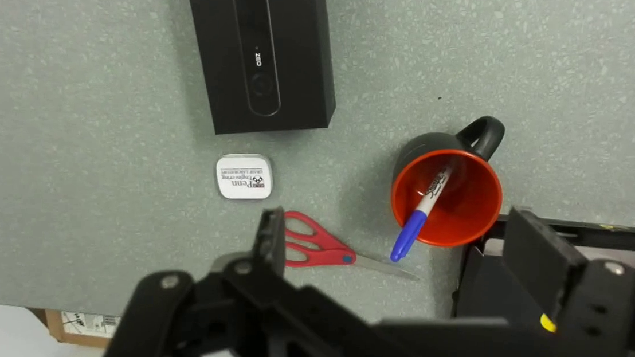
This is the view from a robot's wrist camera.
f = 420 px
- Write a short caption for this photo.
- Assorted items on a speckled grey tabletop
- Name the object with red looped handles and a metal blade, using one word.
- Scissors
- Compared with the spot at 553,248, is the white tin near 245,177 closer to the camera? (Y/N)
- N
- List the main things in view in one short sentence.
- There is a black box, a small white tin, red-handled scissors, and a mug with a blue-capped marker in it.
- Camera-to-spot at 13,264 range?
- Approx. 57.7 centimetres
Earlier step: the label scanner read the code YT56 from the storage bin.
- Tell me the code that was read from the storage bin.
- The code was YT56.
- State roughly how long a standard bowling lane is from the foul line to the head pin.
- A standard bowling lane is about 18 metres (60 feet) from the foul line to the head pin.
- Which is the closer of the two, the spot at 518,175 or the pen near 420,210?
- The pen near 420,210
